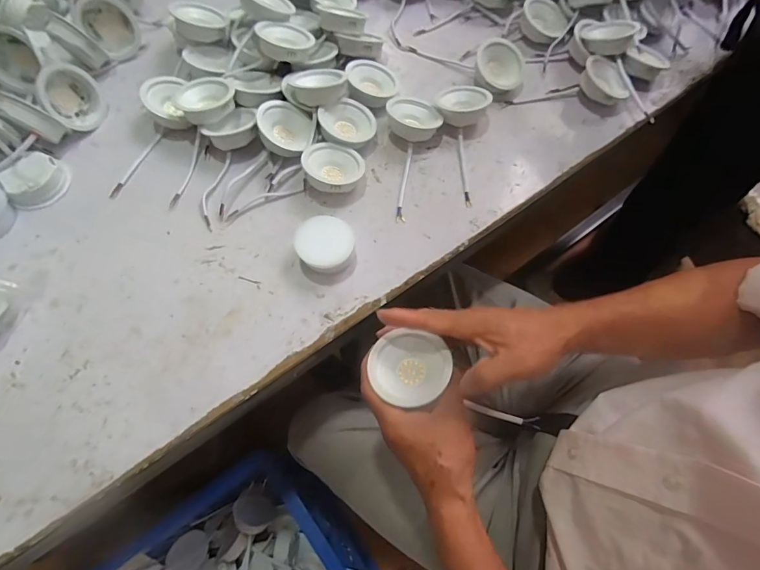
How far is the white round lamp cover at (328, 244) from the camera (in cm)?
43.9
